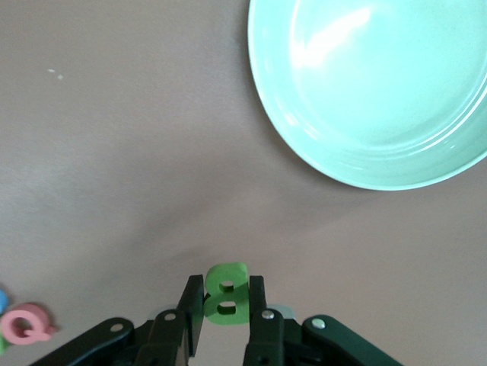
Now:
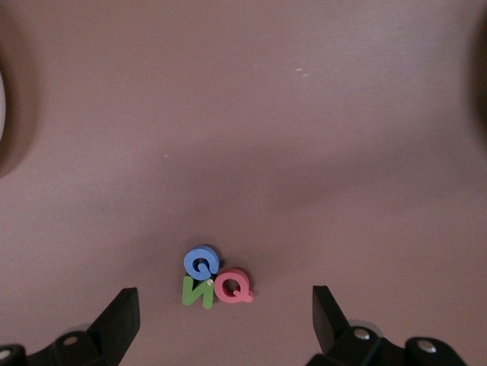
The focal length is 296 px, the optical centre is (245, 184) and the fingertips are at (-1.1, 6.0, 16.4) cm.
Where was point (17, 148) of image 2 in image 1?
out of view
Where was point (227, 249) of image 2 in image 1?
[13, 283]
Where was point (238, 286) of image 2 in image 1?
[30, 325]
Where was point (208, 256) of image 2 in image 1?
out of view
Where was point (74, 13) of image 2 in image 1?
out of view
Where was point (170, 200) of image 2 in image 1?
out of view
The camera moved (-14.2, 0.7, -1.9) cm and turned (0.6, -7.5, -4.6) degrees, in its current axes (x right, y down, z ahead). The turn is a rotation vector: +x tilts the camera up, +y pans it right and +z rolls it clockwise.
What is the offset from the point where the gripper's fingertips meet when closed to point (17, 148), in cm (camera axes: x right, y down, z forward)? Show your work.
In image 1: out of view, so can't triangulate
Depth by eye ≈ 27.2 cm
Right of the camera ≈ -21.2 cm
Down from the camera ≈ -3.3 cm
Offset = (right, down, depth) - fingertips = (-21.2, -3.3, 27.2) - (-1.1, 6.0, 16.4) = (-20.1, -9.3, 10.8) cm
Is that point where the fingertips would close? no
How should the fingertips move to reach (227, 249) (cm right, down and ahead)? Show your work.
In image 1: (13, 283)
Lens distortion: small
Without the rotation = (13, 283) rotated by (-0.6, 7.5, 4.6) degrees = (63, 262)
Shift in x = 63 - 227 = -164 px
Pixels from centre = 63 - 245 = -182 px
Depth = (focal length · move right - pixels from centre · move ahead) / shift = (296 · (-14.2) - (-182) · (-1.9)) / (-164) = (-4203.2 - 345.8) / (-164) = -4549 / (-164) = 27.7 cm
Right of the camera = (x - centre x) · depth / focal length = (227 - 245) · 27.7 / 296 = -1.7 cm
Down from the camera = (y - centre y) · depth / focal length = (249 - 184) · 27.7 / 296 = 6.1 cm
Offset = (right, down, depth) - fingertips = (-1.7, 6.1, 27.7) - (-1.1, 6.0, 16.4) = (-0.6, 0.1, 11.3) cm
Is that point where the fingertips would close? no
